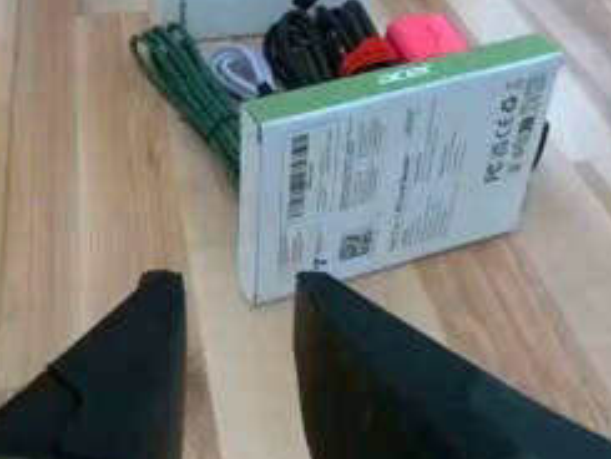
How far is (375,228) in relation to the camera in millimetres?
314

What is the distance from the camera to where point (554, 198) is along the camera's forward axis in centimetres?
37.1

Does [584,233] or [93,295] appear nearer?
[93,295]

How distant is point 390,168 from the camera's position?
11.64 inches

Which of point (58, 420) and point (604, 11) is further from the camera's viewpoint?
point (604, 11)

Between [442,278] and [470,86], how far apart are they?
82mm

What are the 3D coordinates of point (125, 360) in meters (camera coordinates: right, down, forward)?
(-0.017, 0.013, 0.077)

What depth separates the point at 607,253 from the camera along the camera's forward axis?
1.143ft

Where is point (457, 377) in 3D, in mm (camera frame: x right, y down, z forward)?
(13, 13, 78)

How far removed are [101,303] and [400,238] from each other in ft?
0.388

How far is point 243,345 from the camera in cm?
30.0

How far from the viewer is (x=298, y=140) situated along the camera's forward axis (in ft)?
0.877

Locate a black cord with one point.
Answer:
[305,38]

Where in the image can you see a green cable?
[193, 88]

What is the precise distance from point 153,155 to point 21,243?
0.078 m

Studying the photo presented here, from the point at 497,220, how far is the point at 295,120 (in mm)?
117

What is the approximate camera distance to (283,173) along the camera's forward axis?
0.274 meters

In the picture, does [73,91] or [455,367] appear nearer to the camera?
[455,367]

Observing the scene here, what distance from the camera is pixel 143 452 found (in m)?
0.064
